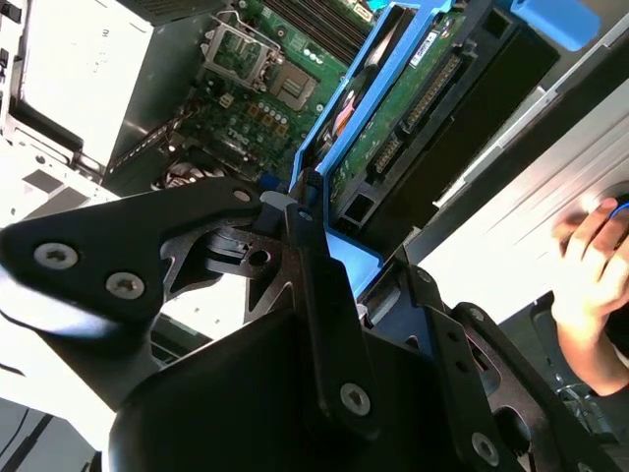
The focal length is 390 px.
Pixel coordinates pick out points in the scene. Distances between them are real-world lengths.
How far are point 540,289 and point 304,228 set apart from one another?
52.5 centimetres

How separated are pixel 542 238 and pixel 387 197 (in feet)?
1.462

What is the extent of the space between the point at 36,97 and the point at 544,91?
367 millimetres

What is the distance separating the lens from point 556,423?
0.091 meters

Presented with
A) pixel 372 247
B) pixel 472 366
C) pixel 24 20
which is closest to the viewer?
pixel 472 366

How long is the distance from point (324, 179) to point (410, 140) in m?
0.046

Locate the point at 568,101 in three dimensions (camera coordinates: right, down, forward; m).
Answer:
(0.155, -0.080, 0.234)

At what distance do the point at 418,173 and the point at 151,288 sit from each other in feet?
0.274

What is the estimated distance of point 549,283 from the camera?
520 millimetres

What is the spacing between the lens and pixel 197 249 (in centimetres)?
10.6

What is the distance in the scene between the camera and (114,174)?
0.345m

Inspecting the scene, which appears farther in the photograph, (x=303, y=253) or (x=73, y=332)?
(x=303, y=253)

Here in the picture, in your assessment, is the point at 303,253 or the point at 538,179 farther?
the point at 538,179

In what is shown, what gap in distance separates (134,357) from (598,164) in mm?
507

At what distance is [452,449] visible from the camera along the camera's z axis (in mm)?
69

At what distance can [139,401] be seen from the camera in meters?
0.057

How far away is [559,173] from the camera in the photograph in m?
0.437

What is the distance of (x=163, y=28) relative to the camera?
0.275 m

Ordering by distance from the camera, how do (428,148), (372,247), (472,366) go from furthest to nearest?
(372,247) → (428,148) → (472,366)

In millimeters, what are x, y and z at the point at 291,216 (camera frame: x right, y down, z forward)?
(-7, -5, 118)

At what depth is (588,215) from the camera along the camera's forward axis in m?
0.433

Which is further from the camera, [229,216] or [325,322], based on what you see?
[229,216]

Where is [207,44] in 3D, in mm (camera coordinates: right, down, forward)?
(-101, -182, 371)
